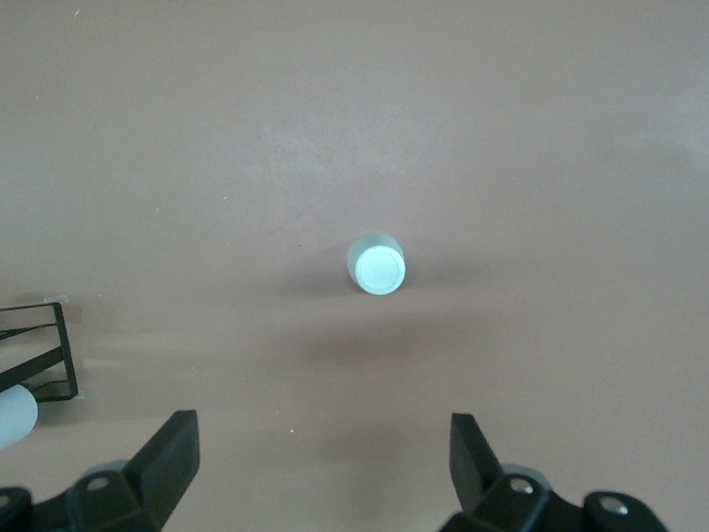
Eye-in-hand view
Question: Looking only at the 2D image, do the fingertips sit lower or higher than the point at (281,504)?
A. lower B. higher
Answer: B. higher

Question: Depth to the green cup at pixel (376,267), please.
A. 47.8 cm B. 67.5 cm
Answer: A. 47.8 cm

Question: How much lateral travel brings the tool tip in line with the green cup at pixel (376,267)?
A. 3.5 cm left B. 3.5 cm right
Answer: B. 3.5 cm right

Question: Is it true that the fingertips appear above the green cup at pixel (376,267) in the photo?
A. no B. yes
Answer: A. no

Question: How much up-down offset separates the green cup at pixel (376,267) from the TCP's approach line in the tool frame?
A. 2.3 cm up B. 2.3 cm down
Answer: A. 2.3 cm up

